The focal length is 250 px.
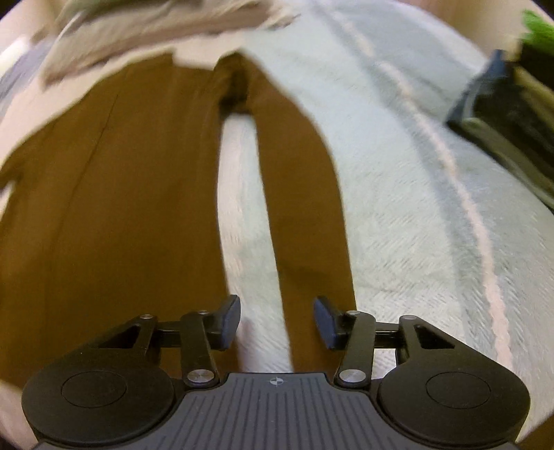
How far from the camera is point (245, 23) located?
443 mm

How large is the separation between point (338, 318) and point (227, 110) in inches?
11.79

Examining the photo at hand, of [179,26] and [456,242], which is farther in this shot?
[179,26]

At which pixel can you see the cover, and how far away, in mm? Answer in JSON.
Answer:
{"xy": [415, 207], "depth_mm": 239}

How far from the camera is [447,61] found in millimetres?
481

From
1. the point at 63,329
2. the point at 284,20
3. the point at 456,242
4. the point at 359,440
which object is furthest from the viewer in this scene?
the point at 284,20

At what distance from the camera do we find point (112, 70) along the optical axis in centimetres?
39.1

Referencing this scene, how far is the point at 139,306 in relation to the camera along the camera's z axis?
178 mm

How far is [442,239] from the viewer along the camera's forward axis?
22.3 cm

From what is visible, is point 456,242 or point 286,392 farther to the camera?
point 456,242

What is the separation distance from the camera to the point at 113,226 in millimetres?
226

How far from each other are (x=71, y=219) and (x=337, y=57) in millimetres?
521

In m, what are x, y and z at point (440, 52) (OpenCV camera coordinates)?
(0.519, -0.563, 0.498)

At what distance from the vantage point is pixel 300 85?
0.350 meters

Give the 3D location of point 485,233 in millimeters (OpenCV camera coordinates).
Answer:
(251, -6, 222)

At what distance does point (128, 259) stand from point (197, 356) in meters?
0.182

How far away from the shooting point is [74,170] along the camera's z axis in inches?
10.37

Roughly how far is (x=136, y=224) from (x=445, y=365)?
25.3 centimetres
